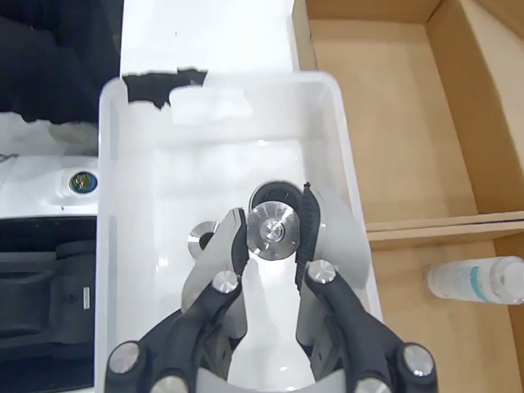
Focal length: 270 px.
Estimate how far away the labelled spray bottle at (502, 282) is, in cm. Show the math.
Actual size ~ 3.9 cm
Opposite edges: (502, 256), (502, 304)
Size in pixels = 304 - 256 = 48 px
Depth = focal length * actual size / size in pixels = 270 * 3.9 / 48 = 21.9 cm
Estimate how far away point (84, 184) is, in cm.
49.2
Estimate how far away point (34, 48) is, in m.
0.42
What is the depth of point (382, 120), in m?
0.35
